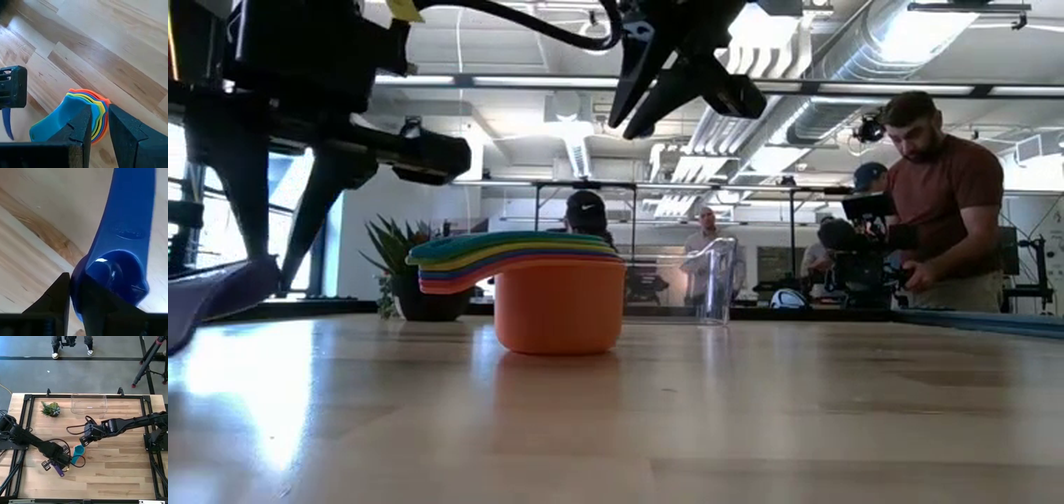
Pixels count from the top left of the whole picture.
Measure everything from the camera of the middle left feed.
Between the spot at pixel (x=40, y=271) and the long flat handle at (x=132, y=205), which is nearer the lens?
The long flat handle at (x=132, y=205) is in front.
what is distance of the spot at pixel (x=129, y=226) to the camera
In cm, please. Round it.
Around 12 centimeters.
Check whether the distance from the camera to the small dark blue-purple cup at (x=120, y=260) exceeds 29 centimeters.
nope
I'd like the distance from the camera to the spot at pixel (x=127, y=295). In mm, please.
I'd say 122 millimeters.
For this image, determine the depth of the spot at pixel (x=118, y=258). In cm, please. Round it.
Maybe 12 centimeters.
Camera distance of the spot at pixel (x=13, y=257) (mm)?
About 133 millimeters from the camera.
